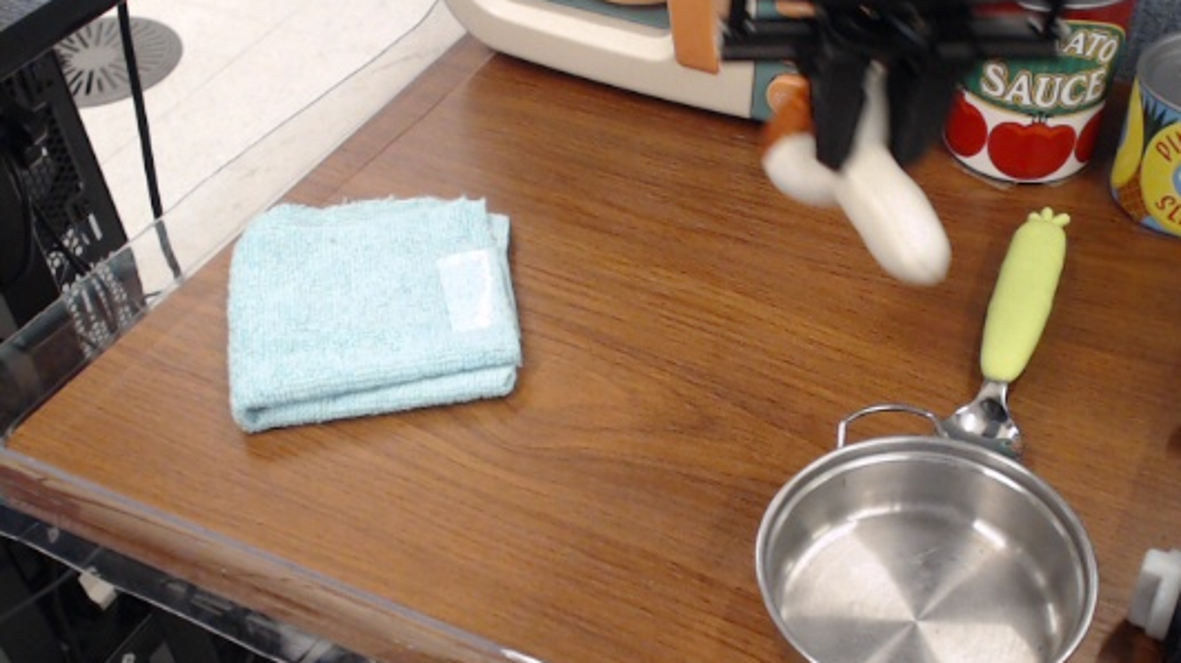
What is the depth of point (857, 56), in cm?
38.4
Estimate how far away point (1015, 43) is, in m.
0.394
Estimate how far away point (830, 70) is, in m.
0.385
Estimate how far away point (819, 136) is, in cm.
41.0
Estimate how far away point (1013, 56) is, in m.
0.398
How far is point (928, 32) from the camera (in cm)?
39.2
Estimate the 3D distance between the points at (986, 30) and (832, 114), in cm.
5.0
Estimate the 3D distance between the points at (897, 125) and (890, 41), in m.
0.038
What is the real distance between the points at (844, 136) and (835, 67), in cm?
3.0
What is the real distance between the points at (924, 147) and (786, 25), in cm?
6.0
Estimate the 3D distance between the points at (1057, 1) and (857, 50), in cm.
5.7
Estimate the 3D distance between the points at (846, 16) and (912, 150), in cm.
5.3
